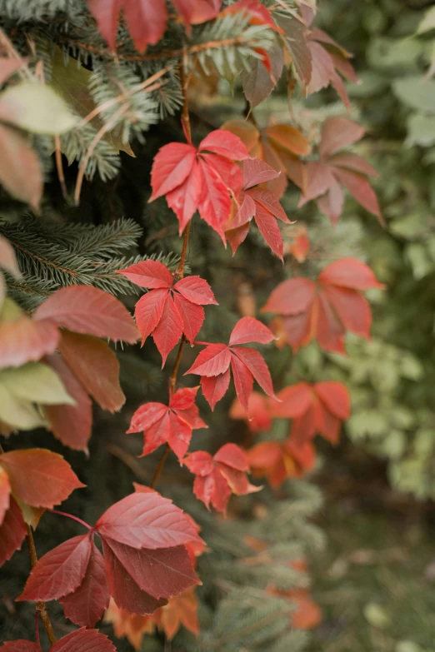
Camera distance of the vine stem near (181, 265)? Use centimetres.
52.6 cm

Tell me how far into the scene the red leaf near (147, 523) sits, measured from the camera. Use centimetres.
47.1 cm

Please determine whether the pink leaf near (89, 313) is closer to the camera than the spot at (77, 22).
Yes

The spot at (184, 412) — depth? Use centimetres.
53.2 cm

